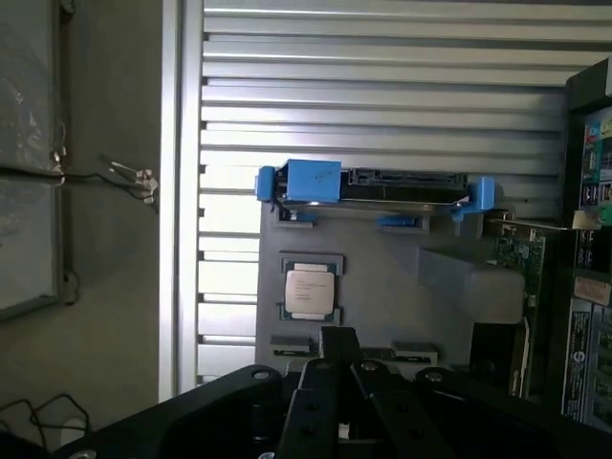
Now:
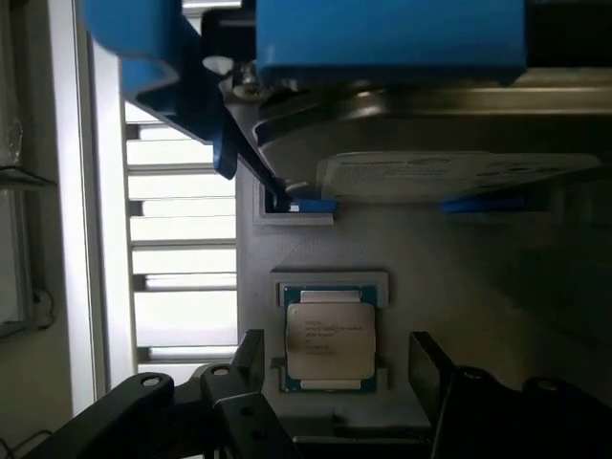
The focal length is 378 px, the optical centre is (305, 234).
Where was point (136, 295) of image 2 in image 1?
[199, 262]
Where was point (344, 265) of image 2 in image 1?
[320, 251]
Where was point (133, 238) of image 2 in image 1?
[200, 230]
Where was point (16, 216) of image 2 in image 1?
[55, 205]
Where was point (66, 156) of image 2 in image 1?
[165, 180]
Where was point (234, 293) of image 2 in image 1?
[257, 264]
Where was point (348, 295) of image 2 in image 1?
[320, 267]
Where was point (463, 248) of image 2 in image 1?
[387, 245]
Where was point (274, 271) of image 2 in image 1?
[281, 252]
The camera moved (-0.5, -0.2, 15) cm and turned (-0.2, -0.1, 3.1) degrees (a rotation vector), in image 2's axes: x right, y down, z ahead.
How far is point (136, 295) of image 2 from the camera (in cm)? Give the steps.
In image 1: (199, 262)
Lens distortion: small
Corrected for the turn = (199, 262) rotated by (0.2, 0.1, -3.1) degrees = (201, 266)
Disparity in x = 201 - 136 = 65 px
Pixels from centre = 201 - 305 = -104 px
Depth = (focal length × move right - pixels from centre × move ahead) / disparity = (378 × (-0.5) - (-104) × 15) / 65 = (-189 - (-1560)) / 65 = 1371 / 65 = 21.1 cm
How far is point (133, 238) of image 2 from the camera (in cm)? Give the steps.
In image 1: (200, 230)
Lens distortion: small
Corrected for the turn = (200, 230) rotated by (0.2, 0.1, -3.1) degrees = (201, 234)
Disparity in x = 201 - 133 = 68 px
Pixels from centre = 201 - 305 = -104 px
Depth = (focal length × move right - pixels from centre × move ahead) / disparity = (378 × (-0.5) - (-104) × 15) / 68 = (-189 - (-1560)) / 68 = 1371 / 68 = 20.2 cm
